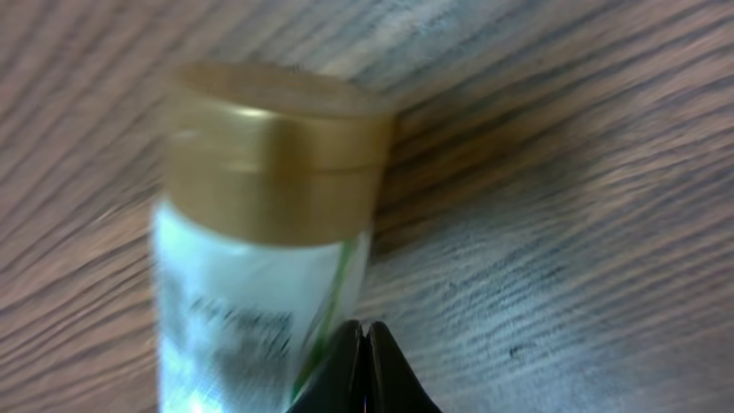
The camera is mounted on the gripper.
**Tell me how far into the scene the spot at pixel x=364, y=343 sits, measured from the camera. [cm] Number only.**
8.3

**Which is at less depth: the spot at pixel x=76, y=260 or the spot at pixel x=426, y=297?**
spot at pixel x=426, y=297

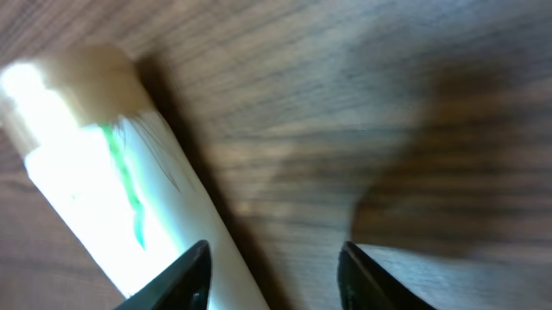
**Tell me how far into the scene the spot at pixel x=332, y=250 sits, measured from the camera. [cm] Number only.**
11.0

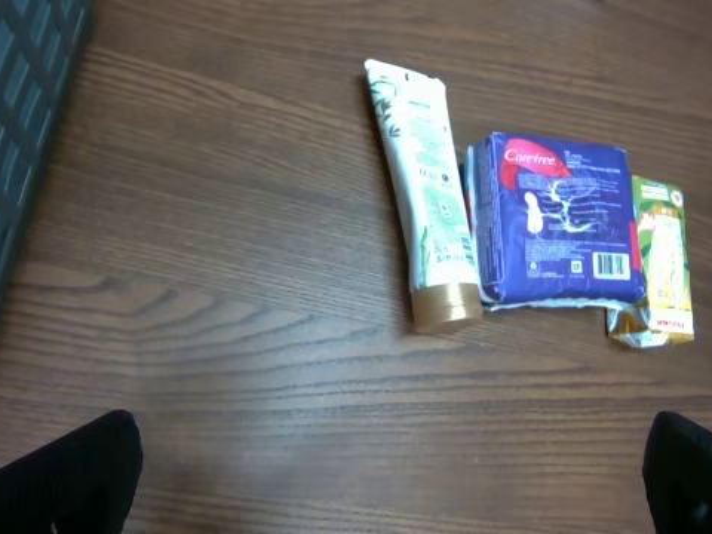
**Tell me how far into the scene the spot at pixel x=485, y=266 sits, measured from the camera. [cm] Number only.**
33.4

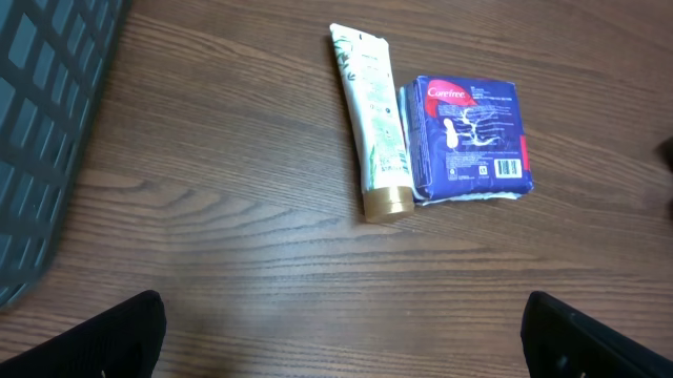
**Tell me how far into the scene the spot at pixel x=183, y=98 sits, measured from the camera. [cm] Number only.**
32.8

